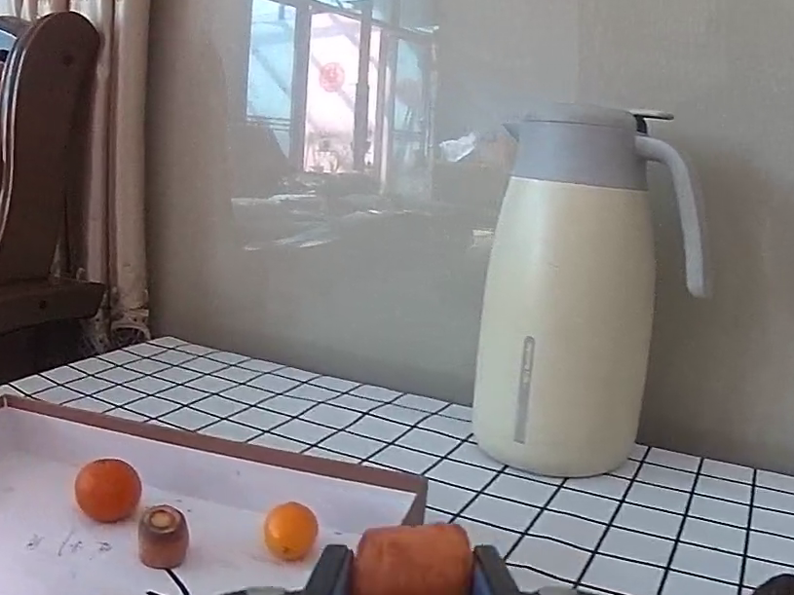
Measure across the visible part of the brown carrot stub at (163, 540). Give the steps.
True size ≈ 3.7 cm
Edge pixels: (163, 504), (163, 570)
Size in pixels = 570 - 504 = 66 px
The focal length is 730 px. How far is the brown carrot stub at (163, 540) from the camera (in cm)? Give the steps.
Distance = focal length × true size / size in pixels = 730 × 3.7 / 66 = 40.9 cm
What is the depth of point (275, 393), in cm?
68.4
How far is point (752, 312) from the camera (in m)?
0.566
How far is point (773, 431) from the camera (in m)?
0.579
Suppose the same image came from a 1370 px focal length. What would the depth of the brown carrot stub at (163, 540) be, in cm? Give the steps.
Distance = focal length × true size / size in pixels = 1370 × 3.7 / 66 = 76.8 cm
